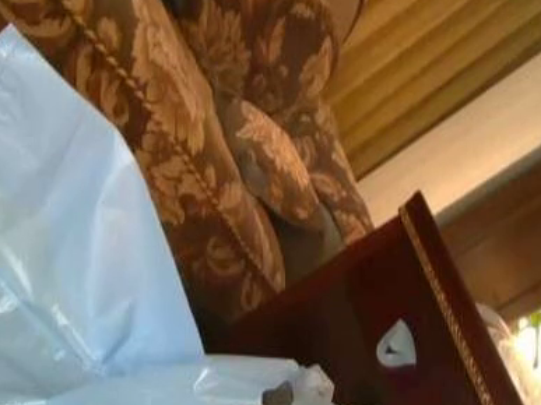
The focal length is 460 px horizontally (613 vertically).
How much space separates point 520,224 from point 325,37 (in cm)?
161.4

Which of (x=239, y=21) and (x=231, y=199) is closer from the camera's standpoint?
(x=231, y=199)

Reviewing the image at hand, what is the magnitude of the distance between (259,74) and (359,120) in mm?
1862

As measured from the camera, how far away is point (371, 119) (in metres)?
3.42

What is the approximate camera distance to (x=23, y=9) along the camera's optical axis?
72.7 cm

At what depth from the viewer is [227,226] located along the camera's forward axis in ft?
3.65

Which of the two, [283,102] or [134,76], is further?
[283,102]

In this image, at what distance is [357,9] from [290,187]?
40.06 inches

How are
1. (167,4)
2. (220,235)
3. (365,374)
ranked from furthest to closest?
1. (167,4)
2. (220,235)
3. (365,374)

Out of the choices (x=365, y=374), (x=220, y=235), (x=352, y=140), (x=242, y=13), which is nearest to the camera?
(x=365, y=374)

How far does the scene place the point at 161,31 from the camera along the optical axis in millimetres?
1025

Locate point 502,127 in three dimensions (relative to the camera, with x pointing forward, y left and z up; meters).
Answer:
(2.765, -1.397, 0.334)

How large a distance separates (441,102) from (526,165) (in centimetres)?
92.1

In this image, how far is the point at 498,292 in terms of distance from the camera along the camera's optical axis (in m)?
2.87

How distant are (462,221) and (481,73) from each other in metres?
1.14

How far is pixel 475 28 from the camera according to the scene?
123.31 inches

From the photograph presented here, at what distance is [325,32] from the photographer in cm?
176.9

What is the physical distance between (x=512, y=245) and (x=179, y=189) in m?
2.37

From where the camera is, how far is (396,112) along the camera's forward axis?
344.8cm

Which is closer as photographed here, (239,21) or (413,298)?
(413,298)

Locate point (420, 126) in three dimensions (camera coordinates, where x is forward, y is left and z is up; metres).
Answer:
(3.563, -1.158, 0.437)

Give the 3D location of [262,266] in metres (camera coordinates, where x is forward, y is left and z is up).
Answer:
(1.249, 0.022, -0.132)

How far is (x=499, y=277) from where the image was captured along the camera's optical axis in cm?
281.1
